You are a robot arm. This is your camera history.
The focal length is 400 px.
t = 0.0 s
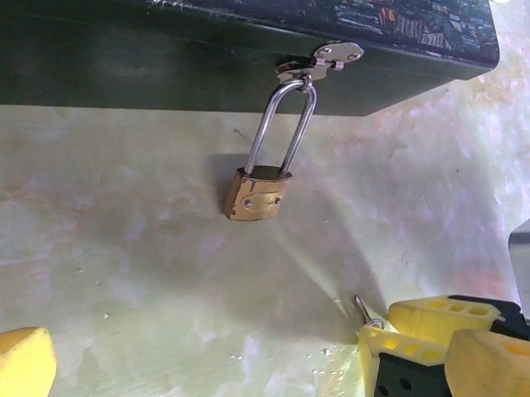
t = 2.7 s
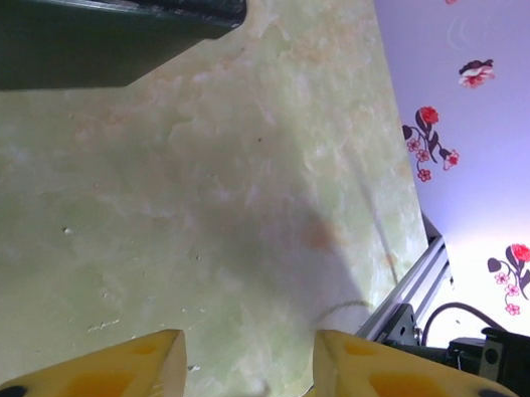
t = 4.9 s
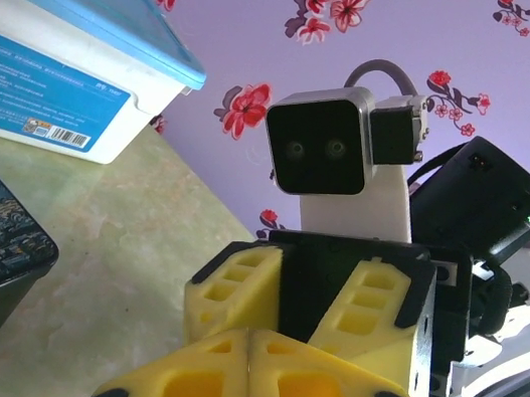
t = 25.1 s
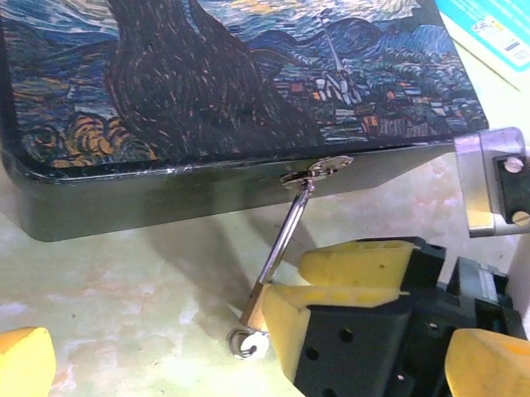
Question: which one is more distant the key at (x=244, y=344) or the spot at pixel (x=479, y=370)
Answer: The key at (x=244, y=344).

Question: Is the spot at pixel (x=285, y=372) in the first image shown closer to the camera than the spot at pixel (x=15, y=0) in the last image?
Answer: No.

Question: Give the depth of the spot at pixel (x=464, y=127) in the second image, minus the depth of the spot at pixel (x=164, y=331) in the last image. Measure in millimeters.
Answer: 410 mm.

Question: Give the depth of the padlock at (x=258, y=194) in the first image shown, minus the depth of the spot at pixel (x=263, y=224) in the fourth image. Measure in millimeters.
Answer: -51 mm.

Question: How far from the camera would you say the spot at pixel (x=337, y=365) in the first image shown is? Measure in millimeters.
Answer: 231 mm.

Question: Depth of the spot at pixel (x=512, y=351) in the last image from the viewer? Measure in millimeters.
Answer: 80 mm.

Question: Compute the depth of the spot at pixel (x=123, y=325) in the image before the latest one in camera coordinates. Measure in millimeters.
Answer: 364 mm.

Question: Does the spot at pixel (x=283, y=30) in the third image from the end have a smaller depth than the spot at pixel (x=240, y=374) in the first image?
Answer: No.

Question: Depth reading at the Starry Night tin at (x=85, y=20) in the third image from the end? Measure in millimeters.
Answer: 119 mm.

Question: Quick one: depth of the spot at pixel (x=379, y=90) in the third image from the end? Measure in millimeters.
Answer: 534 mm.

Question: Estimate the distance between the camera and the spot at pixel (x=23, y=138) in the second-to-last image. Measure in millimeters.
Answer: 423 mm.

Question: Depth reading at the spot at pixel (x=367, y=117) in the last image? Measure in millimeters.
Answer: 185 mm.

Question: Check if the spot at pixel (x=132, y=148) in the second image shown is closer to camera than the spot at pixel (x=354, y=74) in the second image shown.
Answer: Yes.

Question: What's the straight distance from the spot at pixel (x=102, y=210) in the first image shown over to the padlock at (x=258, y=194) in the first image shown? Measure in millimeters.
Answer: 70 mm.

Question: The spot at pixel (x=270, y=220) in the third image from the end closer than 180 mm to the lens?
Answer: No.

